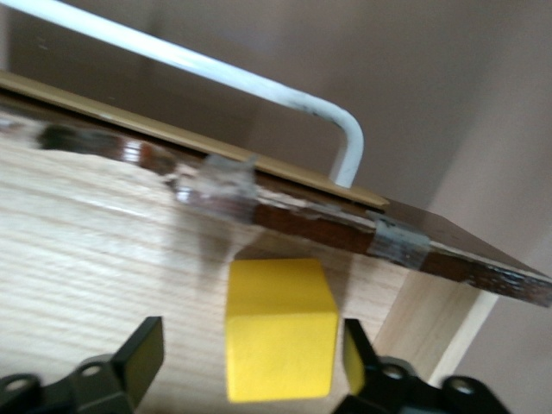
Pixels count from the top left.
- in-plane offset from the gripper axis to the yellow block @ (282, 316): right: 1.3 cm, then up: 1.4 cm
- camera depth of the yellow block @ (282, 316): 14.6 cm
